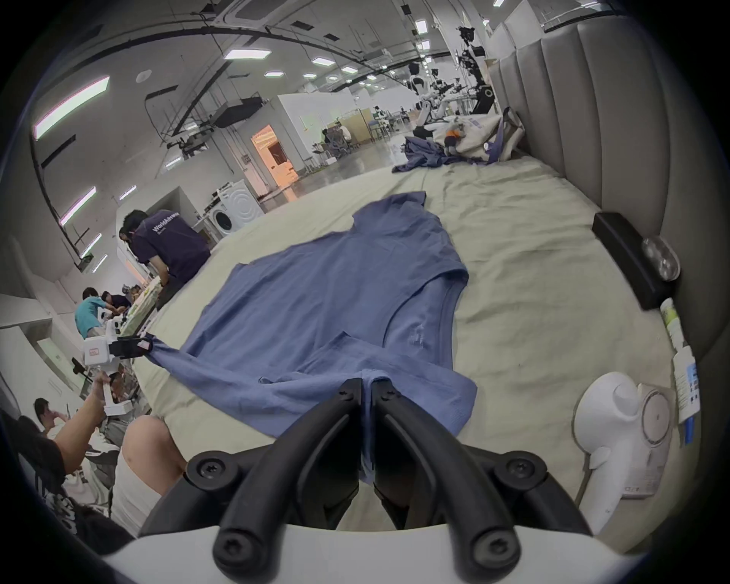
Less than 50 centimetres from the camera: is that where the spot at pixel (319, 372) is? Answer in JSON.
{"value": true}
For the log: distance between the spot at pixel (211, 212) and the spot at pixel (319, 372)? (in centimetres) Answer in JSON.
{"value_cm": 363.6}
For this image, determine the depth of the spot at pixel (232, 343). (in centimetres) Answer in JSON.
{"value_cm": 34.5}
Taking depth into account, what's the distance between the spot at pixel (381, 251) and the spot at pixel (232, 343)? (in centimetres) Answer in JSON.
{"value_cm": 31.6}
